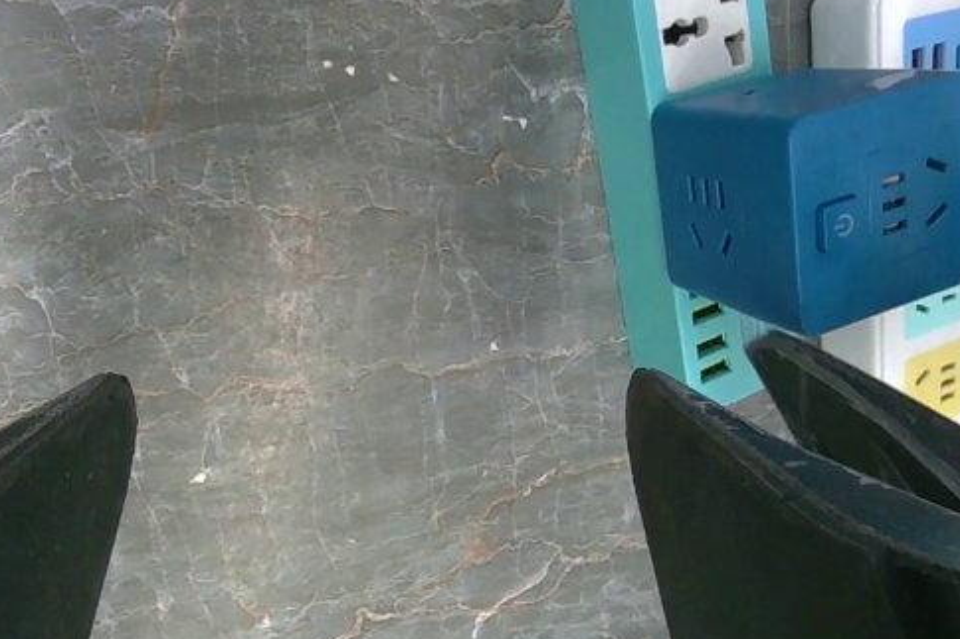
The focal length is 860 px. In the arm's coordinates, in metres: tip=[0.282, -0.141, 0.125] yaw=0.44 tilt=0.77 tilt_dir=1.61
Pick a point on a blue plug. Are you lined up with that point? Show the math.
Blue plug: at (814, 161)
Going straight down, the gripper lands at: (241, 283)
Gap right in the picture ≈ 0.123 m
Gap up in the picture ≈ 0.037 m
Picture right, in the arm's axes = (cos(yaw), sin(yaw)) = (cos(0.44), sin(0.44)) = (0.905, 0.426)
Picture up, in the arm's axes = (-sin(yaw), cos(yaw)) = (-0.426, 0.905)
Move = gap right · picture right + gap up · picture up = 0.123 · (0.905, 0.426) + 0.037 · (-0.426, 0.905) = (0.096, 0.086) m
New position = tip + move = (0.282, -0.141) + (0.096, 0.086) = (0.378, -0.055) m
Length of the move = √(0.096² + 0.086²) = 0.129 m
Lined up (within 0.02 m)? 0.129 ≥ 0.02, so no
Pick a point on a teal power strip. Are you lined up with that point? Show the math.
Teal power strip: at (691, 335)
Going straight down, the gripper lands at: (241, 283)
Gap right in the picture ≈ 0.143 m
Gap up in the picture ≈ -0.022 m
Picture right, in the arm's axes = (cos(yaw), sin(yaw)) = (cos(0.44), sin(0.44)) = (0.905, 0.426)
Picture up, in the arm's axes = (-sin(yaw), cos(yaw)) = (-0.426, 0.905)
Move = gap right · picture right + gap up · picture up = 0.143 · (0.905, 0.426) + (-0.022) · (-0.426, 0.905) = (0.139, 0.041) m
New position = tip + move = (0.282, -0.141) + (0.139, 0.041) = (0.421, -0.100) m
Length of the move = √(0.139² + 0.041²) = 0.145 m
Lined up (within 0.02 m)? 0.145 ≥ 0.02, so no
